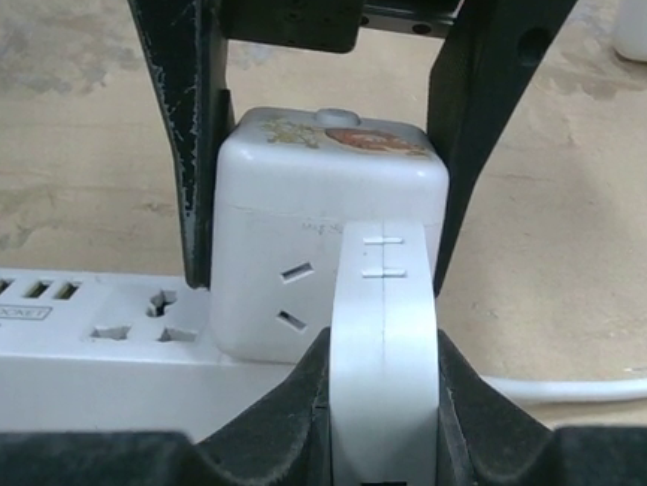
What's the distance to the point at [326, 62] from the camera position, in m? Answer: 0.361 m
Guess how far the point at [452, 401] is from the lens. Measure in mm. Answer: 93 mm
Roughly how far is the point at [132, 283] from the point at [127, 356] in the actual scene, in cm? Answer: 3.4 cm
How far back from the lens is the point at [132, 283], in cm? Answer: 21.4 cm
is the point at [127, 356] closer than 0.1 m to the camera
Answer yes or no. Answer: no
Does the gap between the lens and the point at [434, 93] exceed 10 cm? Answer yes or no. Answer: yes
